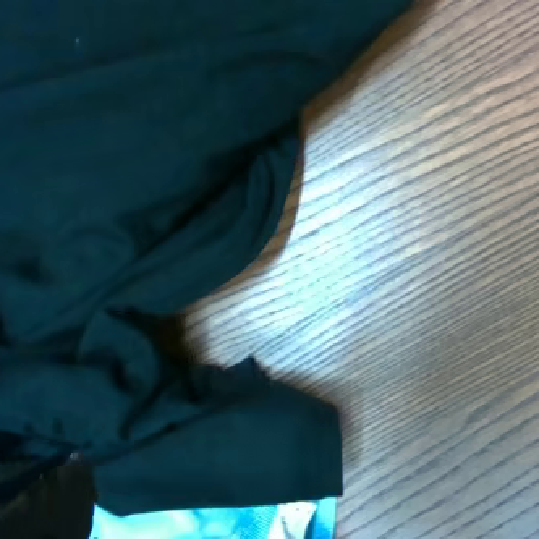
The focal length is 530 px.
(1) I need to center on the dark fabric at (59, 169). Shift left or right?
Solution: Confirmed: left.
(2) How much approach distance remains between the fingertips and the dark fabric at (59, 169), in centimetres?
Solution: 23.1 cm along the approach axis.
